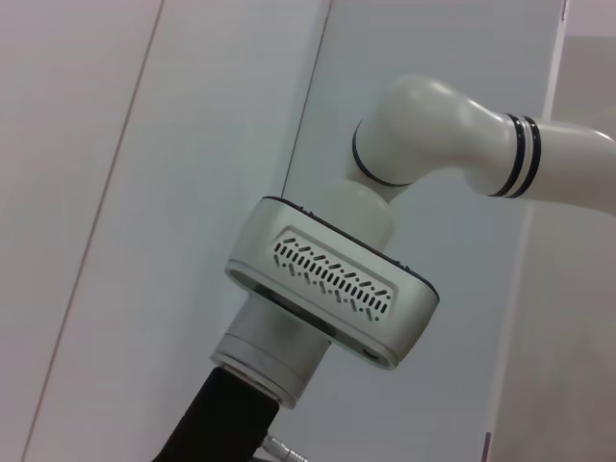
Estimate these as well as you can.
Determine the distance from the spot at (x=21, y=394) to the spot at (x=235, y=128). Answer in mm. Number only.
429
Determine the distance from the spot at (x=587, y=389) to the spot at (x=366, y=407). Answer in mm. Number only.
1029
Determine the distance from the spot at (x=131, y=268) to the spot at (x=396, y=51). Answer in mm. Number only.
540
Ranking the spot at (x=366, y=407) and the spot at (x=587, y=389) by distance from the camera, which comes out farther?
spot at (x=587, y=389)
